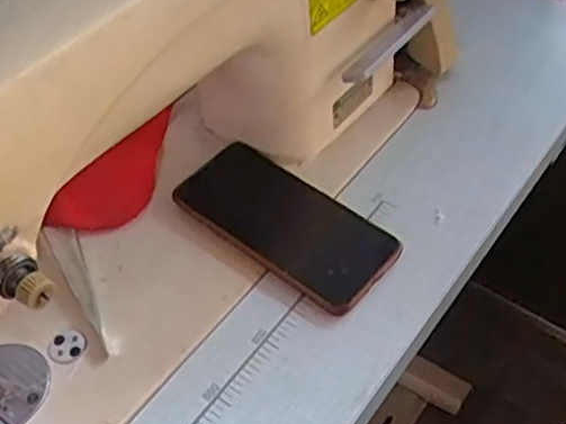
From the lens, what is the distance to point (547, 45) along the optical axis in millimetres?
663

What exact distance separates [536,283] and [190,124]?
815mm

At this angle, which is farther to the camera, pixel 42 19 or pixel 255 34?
pixel 255 34

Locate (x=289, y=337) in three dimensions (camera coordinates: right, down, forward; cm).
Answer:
(0.4, 8.3, 47.0)

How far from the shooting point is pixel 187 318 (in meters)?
0.483

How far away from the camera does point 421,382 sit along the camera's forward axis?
1.112 m

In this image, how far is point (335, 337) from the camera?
18.41 inches

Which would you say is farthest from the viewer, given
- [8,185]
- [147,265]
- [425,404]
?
[425,404]

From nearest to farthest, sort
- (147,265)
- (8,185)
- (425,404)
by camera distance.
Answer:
(8,185) < (147,265) < (425,404)

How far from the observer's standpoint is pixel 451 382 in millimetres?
1095

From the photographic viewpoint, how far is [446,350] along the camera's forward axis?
1.204 meters

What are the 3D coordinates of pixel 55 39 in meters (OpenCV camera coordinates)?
(-0.108, -0.082, 0.340)

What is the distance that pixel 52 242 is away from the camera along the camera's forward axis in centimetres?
52.1

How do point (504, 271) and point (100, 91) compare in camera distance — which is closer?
point (100, 91)

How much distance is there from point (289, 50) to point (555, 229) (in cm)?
72.0

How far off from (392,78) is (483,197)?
0.142 meters

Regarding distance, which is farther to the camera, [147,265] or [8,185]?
[147,265]

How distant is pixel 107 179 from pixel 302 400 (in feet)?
0.776

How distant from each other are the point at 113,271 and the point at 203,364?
100mm

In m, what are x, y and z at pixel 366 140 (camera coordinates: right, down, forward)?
(0.068, -0.059, 0.587)

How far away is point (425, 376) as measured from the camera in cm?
110.8

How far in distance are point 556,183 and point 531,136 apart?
417 millimetres

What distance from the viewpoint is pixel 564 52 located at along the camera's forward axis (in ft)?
2.168
